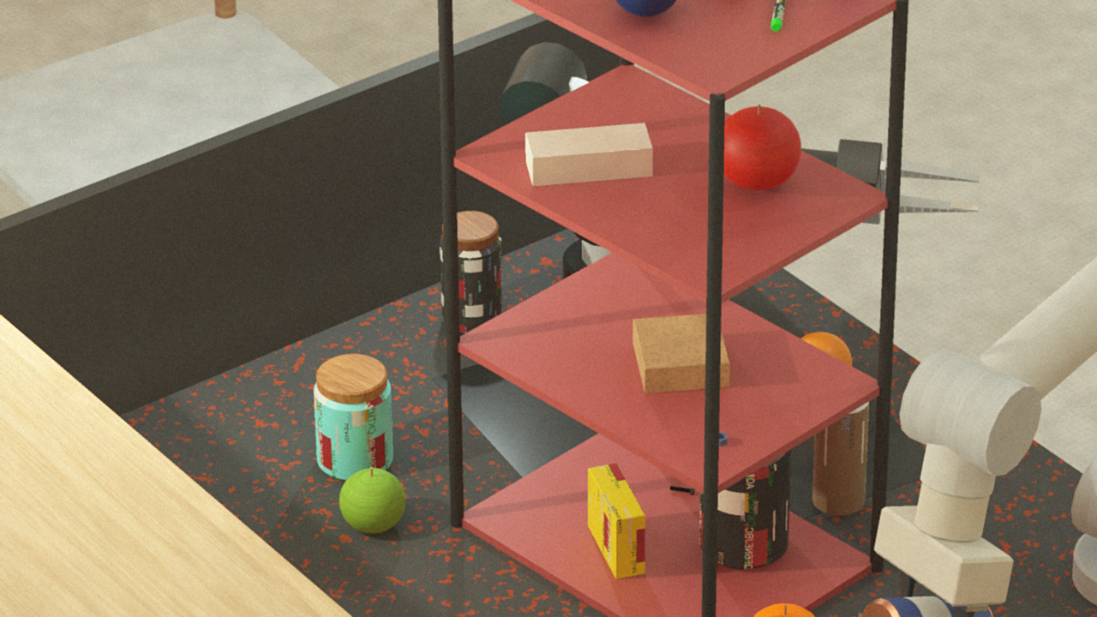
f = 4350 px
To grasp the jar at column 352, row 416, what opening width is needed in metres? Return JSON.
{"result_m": 0.08}
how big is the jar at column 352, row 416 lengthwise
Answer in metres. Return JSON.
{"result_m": 0.12}
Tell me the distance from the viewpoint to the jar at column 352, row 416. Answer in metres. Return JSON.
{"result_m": 4.40}
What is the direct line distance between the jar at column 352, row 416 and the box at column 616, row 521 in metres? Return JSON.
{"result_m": 0.32}
